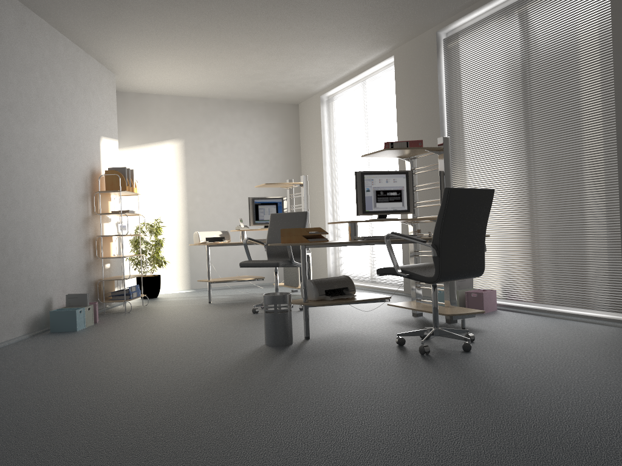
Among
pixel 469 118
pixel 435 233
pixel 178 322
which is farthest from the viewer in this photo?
pixel 469 118

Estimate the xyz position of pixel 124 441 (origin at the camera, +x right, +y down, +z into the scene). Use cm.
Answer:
(-74, 83, 215)

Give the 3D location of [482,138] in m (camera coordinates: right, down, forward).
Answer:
(1.71, -0.95, 5.36)

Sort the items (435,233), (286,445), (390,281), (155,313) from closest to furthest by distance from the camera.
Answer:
(286,445) < (435,233) < (155,313) < (390,281)

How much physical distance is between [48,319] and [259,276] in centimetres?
252

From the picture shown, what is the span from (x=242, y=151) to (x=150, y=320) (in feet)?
13.0

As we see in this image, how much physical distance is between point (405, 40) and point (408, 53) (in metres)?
0.15

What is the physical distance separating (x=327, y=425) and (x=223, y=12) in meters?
4.31

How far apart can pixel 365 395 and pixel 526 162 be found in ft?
10.4

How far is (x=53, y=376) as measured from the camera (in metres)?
3.27

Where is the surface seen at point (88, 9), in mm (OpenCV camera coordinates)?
(-2080, -2097, 5047)

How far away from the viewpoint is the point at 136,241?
7304 millimetres

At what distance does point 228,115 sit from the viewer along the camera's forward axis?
28.0 ft

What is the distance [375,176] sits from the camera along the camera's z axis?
179 inches

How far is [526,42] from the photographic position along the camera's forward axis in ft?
15.8

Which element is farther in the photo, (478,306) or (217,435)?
(478,306)

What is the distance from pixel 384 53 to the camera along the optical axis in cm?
667

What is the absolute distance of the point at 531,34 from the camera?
15.7 ft

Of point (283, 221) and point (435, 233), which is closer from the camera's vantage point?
point (435, 233)

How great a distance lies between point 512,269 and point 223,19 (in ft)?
12.3

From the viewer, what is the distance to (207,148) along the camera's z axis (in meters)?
8.39

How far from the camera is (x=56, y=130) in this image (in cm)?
540

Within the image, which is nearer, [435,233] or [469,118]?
[435,233]
